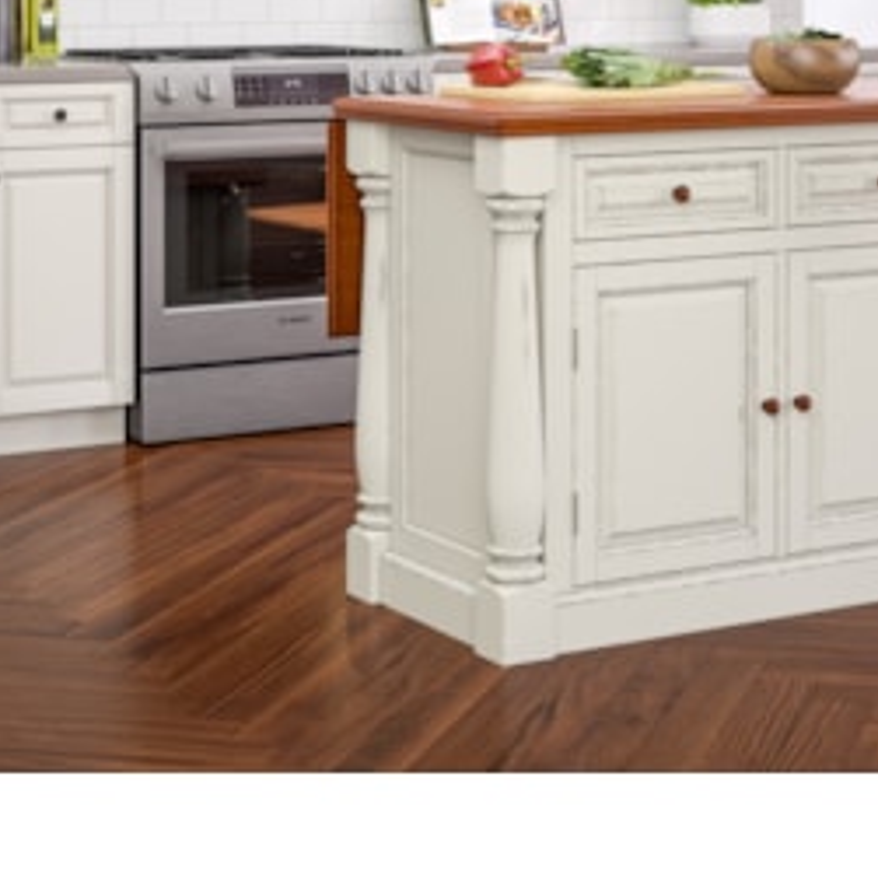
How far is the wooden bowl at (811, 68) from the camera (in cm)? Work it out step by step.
Opposite edges: (748, 61), (860, 61)
Physical size: about 21.5 cm
Size in the image = 860 - 748 = 112 px
Focal length: about 2670 px
Distance from the camera = focal length * physical size / size in the image = 2670 * 21.5 / 112 = 512.5 cm
